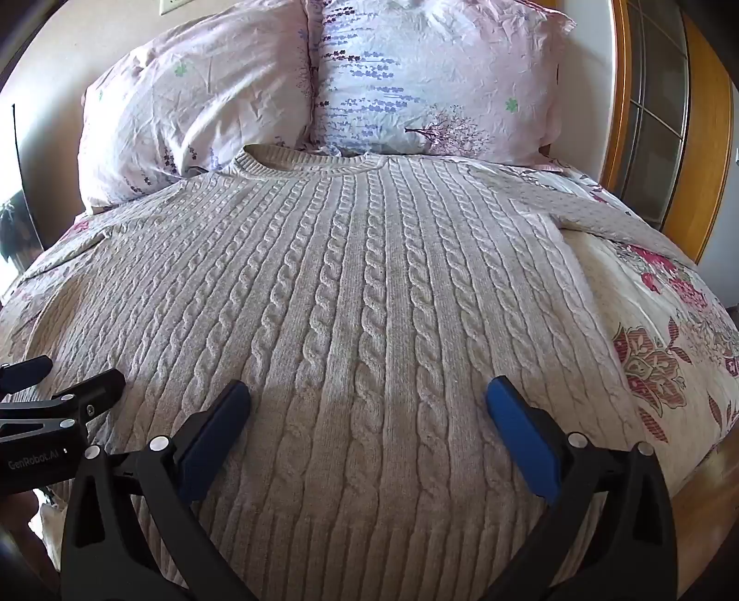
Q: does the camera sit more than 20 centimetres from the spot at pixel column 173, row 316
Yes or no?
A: no
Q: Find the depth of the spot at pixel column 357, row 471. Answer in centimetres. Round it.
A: about 9 centimetres
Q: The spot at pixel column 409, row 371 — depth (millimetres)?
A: about 118 millimetres
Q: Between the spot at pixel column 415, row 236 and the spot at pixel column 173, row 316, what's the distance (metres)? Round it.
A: about 0.17 metres
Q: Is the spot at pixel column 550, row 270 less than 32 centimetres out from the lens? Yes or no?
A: yes
